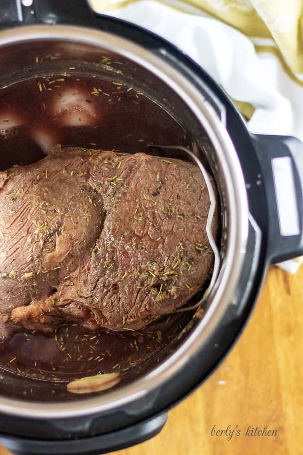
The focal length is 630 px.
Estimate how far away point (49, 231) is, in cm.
40.3
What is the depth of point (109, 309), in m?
0.406
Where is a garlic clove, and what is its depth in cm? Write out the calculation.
Position in the image: (94, 383)
Edge pixels: (67, 388), (120, 378)
Span in the image = sqrt((120 - 67)^2 + (388 - 378)^2) = 54 px
Physical span: about 3.4 cm
Distance from the camera = focal length * physical span / span in the image = 630 * 3.4 / 54 = 39.7 cm
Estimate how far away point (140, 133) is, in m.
0.419
